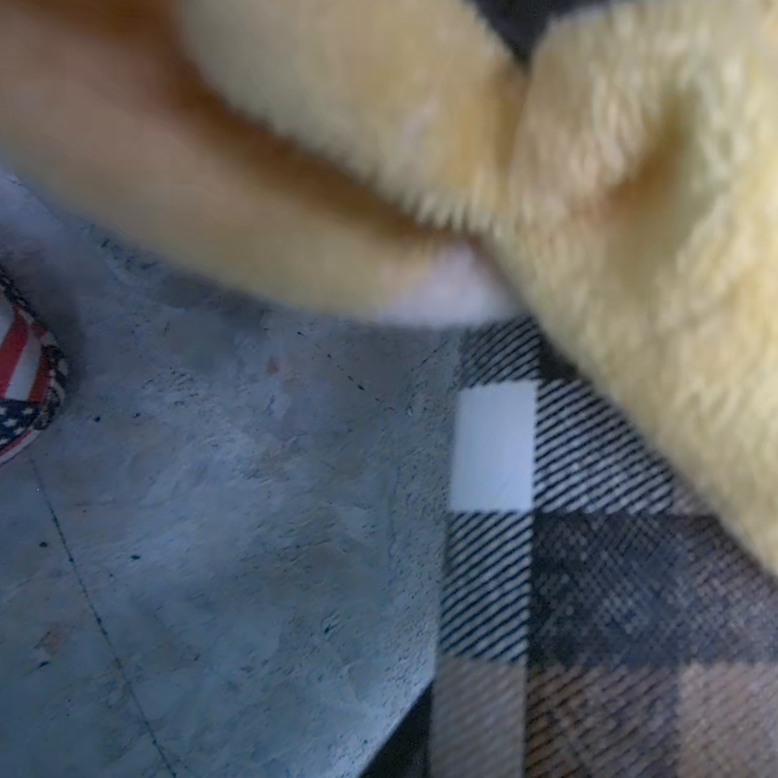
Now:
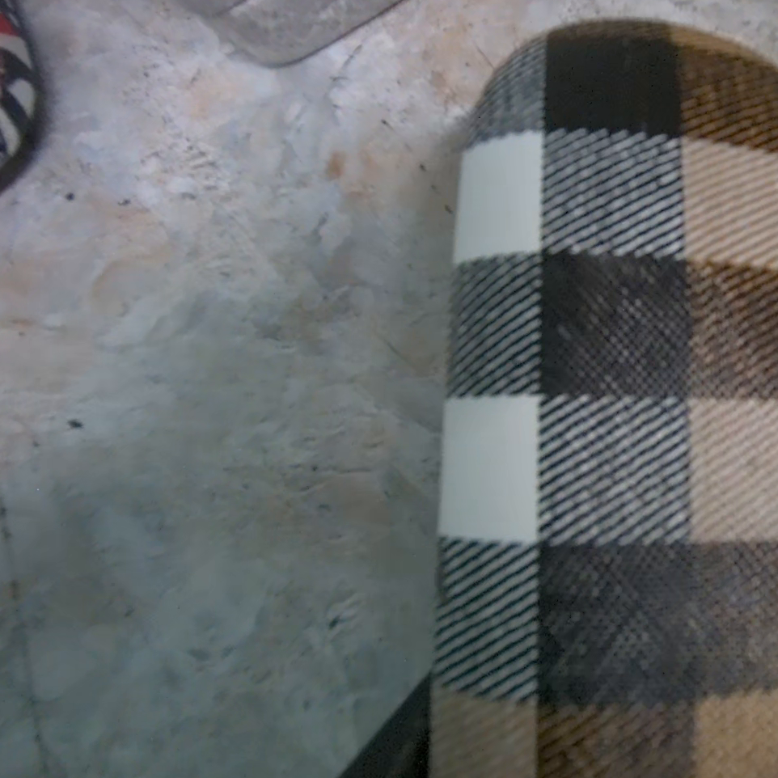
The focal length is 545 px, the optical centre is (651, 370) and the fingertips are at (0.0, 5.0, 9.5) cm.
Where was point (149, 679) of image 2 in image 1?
[218, 690]
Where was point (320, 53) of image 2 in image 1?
[248, 297]
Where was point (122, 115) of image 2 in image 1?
[121, 360]
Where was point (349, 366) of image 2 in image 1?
[307, 483]
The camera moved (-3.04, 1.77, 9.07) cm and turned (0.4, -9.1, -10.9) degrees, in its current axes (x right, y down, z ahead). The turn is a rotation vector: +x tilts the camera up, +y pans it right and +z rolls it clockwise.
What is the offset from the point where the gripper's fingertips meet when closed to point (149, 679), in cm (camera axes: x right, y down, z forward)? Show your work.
Same point in image 1: (218, 690)
Lens distortion: small
With the camera's turn undone = (218, 690) rotated by (-0.4, 9.1, 10.9) degrees = (298, 589)
Parallax in x = 298 − 149 = 149 px
Pixels from centre = 298 − 651 = -353 px
Depth = (focal length × move right − pixels from centre × move ahead) / parallax = (545 × (-3.04) − (-353) × 9.07) / 149 = (-1656.8 − (-3201.71)) / 149 = 1544.91 / 149 = 10.4 cm
Right of the camera ≈ -9.6 cm
Down from the camera ≈ 5.6 cm
Offset = (right, down, depth) − fingertips = (-9.6, 5.6, 10.4) − (0.0, 5.0, 9.5) = (-9.6, 0.6, 0.9) cm
Between the fingers? no
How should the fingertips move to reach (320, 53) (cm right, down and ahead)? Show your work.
Same point in image 1: (248, 297)
Lens distortion: small
With the camera's turn undone = (248, 297) rotated by (-0.4, 9.1, 10.9) degrees = (387, 247)
Parallax in y = 247 − 53 = 194 px
Pixels from centre = 247 − 370 = -123 px
Depth = (focal length × move down − pixels from centre × move ahead) / parallax = (545 × 1.77 − (-123) × 9.07) / 194 = (964.65 − (-1115.61)) / 194 = 2080.26 / 194 = 10.7 cm
Right of the camera ≈ -6.5 cm
Down from the camera ≈ -5.8 cm
Offset = (right, down, depth) − fingertips = (-6.5, -5.8, 10.7) − (0.0, 5.0, 9.5) = (-6.5, -10.8, 1.2) cm
Between the fingers? no
